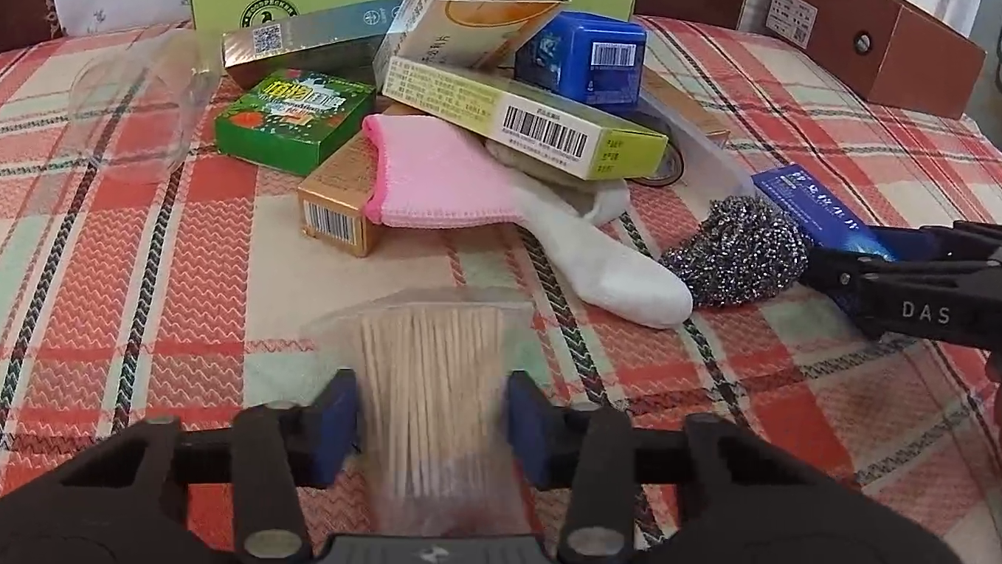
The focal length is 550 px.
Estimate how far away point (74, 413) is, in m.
0.144
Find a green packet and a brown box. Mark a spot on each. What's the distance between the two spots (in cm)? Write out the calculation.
Green packet: pixel (294, 118), depth ≈ 23.9 cm
Brown box: pixel (331, 198), depth ≈ 19.7 cm
Gap across the image ≈ 4.9 cm
Depth gap = 23.9 - 19.7 = 4.2 cm
Distance = sqrt(gap across the image^2 + depth gap^2) = sqrt(4.9^2 + 4.2^2) = 6.5 cm
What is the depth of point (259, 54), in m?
0.262
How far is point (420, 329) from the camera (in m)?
0.141
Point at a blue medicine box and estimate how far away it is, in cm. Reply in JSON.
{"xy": [589, 58], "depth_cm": 24.7}
